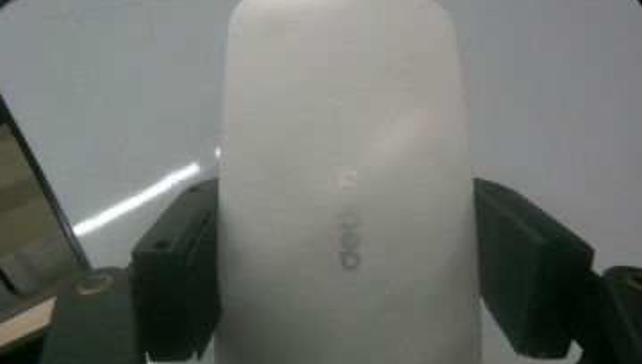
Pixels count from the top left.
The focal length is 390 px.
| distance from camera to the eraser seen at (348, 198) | 0.089 metres |
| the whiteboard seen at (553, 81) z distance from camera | 0.255 metres |
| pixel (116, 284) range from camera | 0.064 metres |
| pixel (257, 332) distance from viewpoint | 0.085 metres |
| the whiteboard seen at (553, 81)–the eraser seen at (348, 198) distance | 0.231 metres |
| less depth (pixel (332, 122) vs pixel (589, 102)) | pixel (332, 122) |
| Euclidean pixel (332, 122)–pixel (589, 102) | 0.242 metres |
